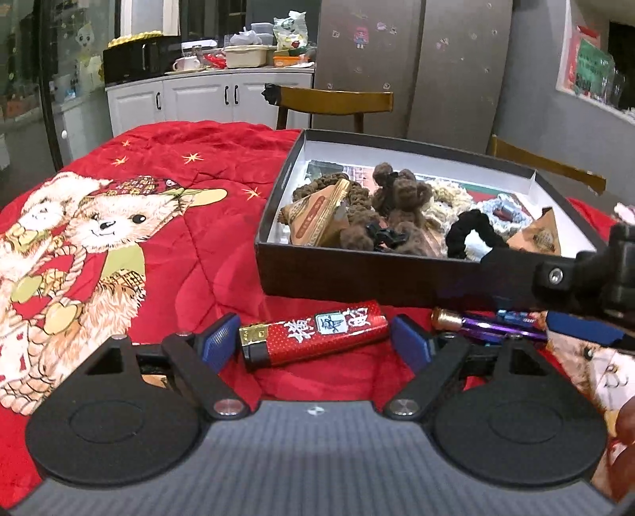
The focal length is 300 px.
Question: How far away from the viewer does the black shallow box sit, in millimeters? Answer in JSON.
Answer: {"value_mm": 169}

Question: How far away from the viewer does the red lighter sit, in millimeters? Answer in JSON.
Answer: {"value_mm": 139}

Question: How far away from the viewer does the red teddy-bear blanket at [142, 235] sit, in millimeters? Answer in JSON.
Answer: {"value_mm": 222}

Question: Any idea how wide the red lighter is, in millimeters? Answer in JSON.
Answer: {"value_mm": 21}

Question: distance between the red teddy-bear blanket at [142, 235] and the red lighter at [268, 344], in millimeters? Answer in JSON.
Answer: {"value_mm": 161}

